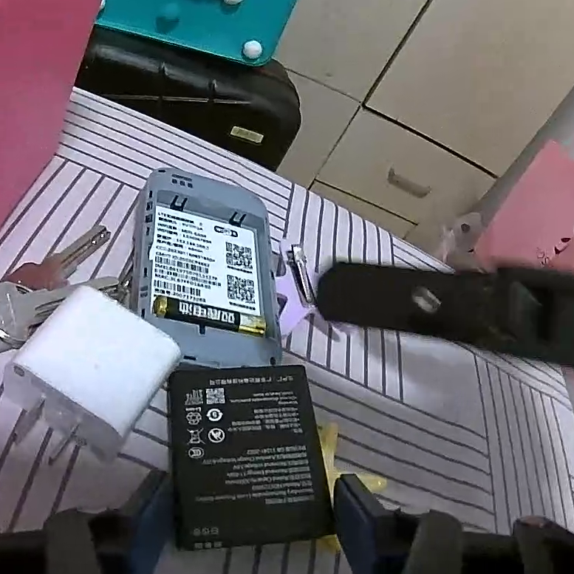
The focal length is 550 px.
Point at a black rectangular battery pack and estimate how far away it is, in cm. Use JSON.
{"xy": [247, 459], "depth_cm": 17.2}
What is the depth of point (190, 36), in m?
0.666
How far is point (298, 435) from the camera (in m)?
0.179
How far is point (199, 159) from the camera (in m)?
0.296
